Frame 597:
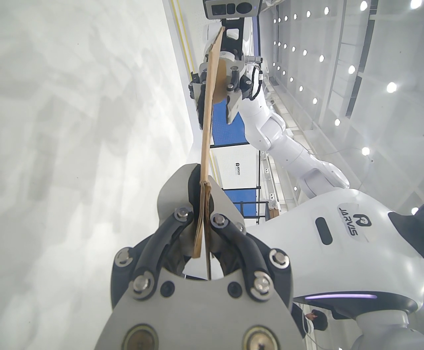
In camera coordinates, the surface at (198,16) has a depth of 2139 mm.
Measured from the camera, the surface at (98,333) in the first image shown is 209 mm away.
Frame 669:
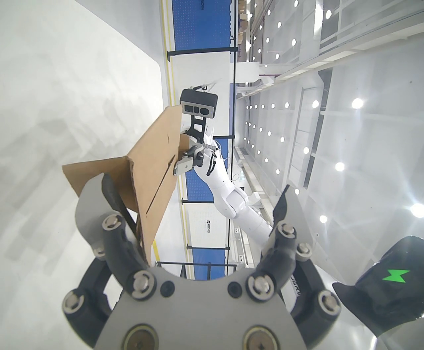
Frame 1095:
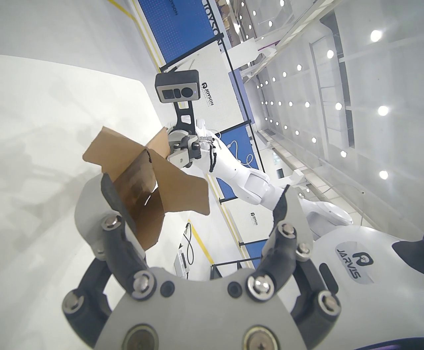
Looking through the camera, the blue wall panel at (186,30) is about 2354 mm away.
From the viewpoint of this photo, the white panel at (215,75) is 2547 mm away.
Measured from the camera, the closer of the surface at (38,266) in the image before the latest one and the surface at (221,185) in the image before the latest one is the surface at (38,266) in the image before the latest one.
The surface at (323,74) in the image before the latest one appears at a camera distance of 3998 mm.
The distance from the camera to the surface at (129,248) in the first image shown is 76 mm.
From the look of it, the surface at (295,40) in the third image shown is 4447 mm from the camera.
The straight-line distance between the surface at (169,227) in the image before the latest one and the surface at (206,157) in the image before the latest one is 2458 mm.
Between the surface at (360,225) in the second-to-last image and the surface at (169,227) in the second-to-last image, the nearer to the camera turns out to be the surface at (169,227) in the second-to-last image.
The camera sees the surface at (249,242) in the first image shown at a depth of 76 mm.
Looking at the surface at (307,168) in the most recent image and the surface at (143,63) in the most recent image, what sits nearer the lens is the surface at (143,63) in the most recent image.
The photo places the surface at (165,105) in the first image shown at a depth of 479 mm.
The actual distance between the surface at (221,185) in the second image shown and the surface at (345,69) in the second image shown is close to 5063 mm.
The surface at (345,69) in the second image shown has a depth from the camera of 3396 mm.
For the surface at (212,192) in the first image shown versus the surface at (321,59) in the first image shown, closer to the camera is the surface at (212,192) in the first image shown.
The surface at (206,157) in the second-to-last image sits 411 mm from the camera.
